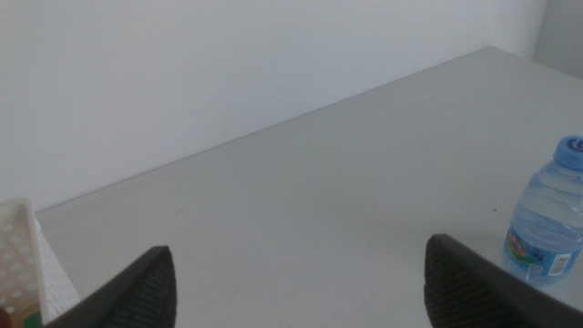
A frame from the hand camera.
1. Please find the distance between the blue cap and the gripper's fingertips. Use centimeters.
34.0 cm away.
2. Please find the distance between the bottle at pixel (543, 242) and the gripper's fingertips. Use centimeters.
35.3 cm away.
